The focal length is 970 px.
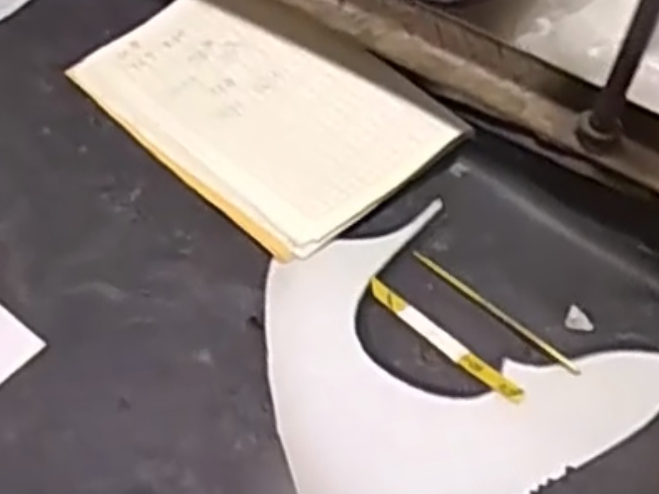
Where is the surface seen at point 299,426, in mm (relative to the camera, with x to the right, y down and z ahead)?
(-14, 84, 457)

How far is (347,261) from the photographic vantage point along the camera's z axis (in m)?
0.525

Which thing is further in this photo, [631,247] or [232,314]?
[631,247]

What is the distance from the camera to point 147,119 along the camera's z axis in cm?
59.6

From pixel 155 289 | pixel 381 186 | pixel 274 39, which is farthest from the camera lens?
pixel 274 39

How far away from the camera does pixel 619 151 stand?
1.747 ft

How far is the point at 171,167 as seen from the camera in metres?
0.569

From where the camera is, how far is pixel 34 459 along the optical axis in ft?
1.427

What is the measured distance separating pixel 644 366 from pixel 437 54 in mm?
211

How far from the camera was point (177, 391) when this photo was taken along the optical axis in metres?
0.464

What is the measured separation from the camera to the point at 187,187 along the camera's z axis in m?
0.559

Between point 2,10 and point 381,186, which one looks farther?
point 2,10

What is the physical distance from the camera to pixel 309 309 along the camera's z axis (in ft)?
1.635

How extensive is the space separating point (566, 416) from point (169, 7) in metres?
0.372

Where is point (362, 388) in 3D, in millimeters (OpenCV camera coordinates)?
(16, 68, 472)

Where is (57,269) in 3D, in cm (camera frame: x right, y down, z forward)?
(-14.4, 1.2, 50.4)

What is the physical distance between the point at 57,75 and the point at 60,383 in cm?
23.3

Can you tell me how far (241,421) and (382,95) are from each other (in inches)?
9.14

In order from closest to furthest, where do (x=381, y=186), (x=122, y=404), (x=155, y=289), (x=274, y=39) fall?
(x=122, y=404) → (x=155, y=289) → (x=381, y=186) → (x=274, y=39)

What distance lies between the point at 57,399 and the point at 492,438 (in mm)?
205

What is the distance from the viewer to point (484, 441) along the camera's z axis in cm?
45.8

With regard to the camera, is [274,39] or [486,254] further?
[274,39]

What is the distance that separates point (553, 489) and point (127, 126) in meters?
0.325
